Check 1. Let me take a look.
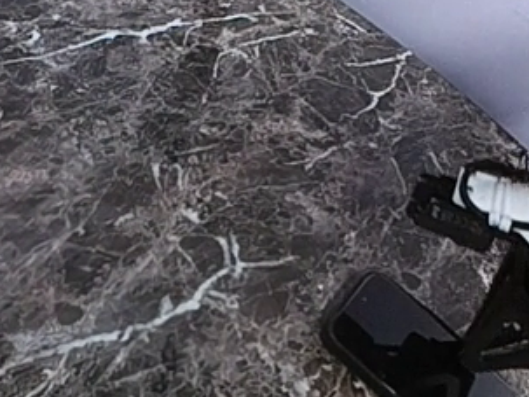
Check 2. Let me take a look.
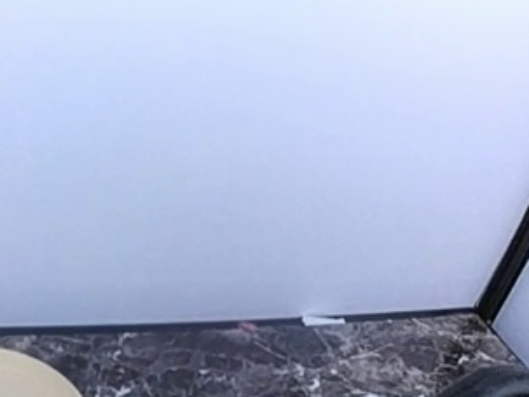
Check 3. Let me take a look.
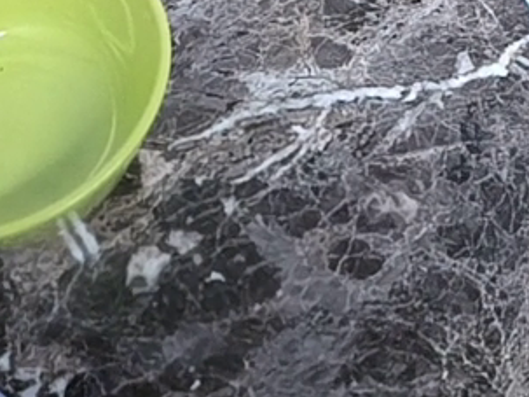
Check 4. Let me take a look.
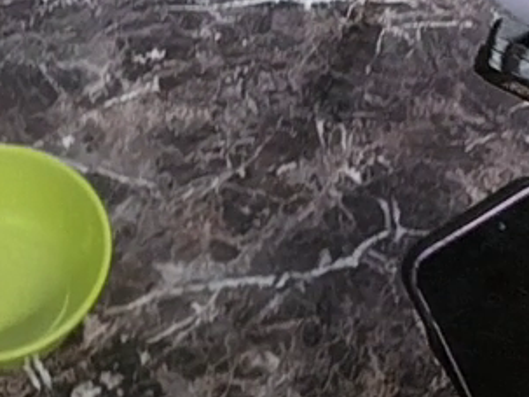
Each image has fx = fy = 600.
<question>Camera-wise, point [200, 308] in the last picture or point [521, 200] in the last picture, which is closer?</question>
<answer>point [521, 200] in the last picture</answer>
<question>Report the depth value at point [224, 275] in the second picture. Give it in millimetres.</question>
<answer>697</answer>
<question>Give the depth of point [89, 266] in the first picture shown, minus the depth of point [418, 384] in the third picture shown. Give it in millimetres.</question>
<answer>165</answer>
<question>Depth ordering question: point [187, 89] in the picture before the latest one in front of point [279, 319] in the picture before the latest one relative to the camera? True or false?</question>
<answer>False</answer>
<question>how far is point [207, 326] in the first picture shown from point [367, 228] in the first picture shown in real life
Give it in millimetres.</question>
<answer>162</answer>
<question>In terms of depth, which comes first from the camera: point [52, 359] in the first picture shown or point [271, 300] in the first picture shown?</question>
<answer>point [52, 359] in the first picture shown</answer>
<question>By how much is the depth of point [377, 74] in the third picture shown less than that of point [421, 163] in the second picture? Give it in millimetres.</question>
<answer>512</answer>
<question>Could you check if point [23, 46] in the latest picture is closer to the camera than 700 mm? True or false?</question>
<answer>True</answer>
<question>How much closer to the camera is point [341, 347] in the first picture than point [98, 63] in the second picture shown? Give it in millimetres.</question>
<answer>155</answer>
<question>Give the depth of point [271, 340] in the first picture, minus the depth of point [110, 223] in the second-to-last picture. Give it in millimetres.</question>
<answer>169</answer>
